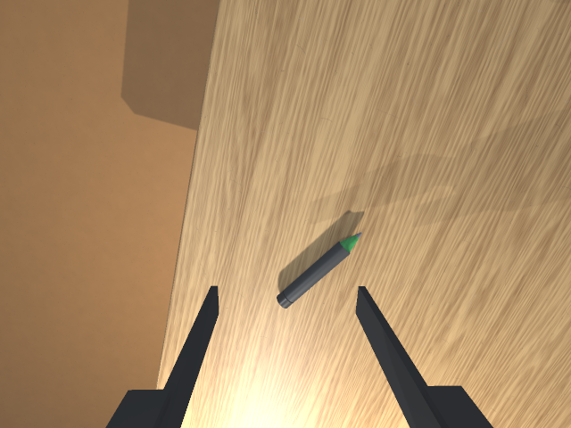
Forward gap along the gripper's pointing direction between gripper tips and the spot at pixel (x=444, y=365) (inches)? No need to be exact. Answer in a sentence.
The along-axis distance from the fingertips to the spot at pixel (x=444, y=365) works out to 4 inches.
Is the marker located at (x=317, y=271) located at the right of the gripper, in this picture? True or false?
true
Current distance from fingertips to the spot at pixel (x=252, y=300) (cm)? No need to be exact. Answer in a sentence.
The Euclidean distance from the gripper fingertips to the spot at pixel (x=252, y=300) is 14 centimetres.
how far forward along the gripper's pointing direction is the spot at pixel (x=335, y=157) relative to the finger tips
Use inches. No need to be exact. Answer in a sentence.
The approach depth from the fingertips to the spot at pixel (x=335, y=157) is about 4 inches.
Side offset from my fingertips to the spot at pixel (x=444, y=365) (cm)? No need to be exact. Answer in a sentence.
Centering the tool tip on the spot at pixel (x=444, y=365) calls for a sideways translation of 20 centimetres to the right.
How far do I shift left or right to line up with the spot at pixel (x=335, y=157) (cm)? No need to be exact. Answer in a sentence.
The lateral move that lines the hand up with the spot at pixel (x=335, y=157) is 5 centimetres to the right.
